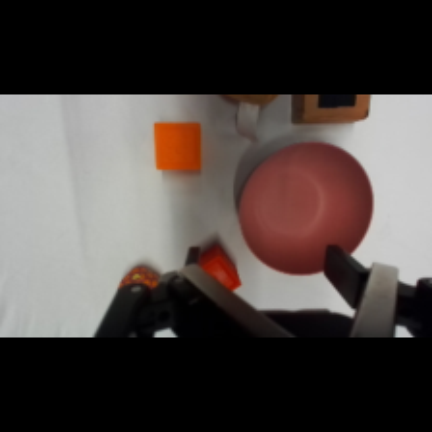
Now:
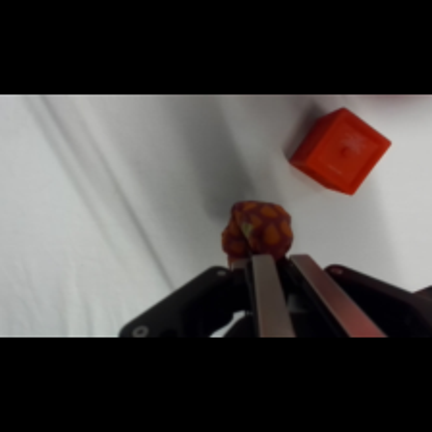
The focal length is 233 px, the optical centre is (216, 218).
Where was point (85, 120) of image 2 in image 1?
[59, 183]
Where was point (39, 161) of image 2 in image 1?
[11, 194]
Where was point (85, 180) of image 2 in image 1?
[41, 220]
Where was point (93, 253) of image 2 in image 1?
[25, 271]
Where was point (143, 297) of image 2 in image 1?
[51, 315]
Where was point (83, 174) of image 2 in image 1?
[42, 216]
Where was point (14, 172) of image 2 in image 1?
out of view
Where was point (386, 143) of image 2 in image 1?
[238, 282]
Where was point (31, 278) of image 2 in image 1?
out of view
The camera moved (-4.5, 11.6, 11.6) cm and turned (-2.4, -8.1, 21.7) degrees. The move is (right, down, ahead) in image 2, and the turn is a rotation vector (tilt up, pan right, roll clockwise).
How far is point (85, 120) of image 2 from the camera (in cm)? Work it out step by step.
Match in image 1: (59, 183)
Lens distortion: small
Without the rotation = (59, 183) rotated by (2.4, 8.1, -21.7) degrees = (99, 227)
Shift in y = 227 - 120 = 107 px
Pixels from centre = 227 - 218 = 9 px
Depth = (focal length · move down - pixels from centre · move ahead) / shift = (233 · 11.6 - 9 · 11.6) / 107 = (2702.8 - 104.4) / 107 = 2598.4 / 107 = 24.3 cm
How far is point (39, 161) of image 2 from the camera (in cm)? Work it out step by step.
Match in image 1: (11, 194)
Lens distortion: small
Without the rotation = (11, 194) rotated by (2.4, 8.1, -21.7) degrees = (66, 251)
Shift in y = 251 - 161 = 90 px
Pixels from centre = 251 - 218 = 33 px
Depth = (focal length · move down - pixels from centre · move ahead) / shift = (233 · 11.6 - 33 · 11.6) / 90 = (2702.8 - 382.8) / 90 = 2320 / 90 = 25.8 cm
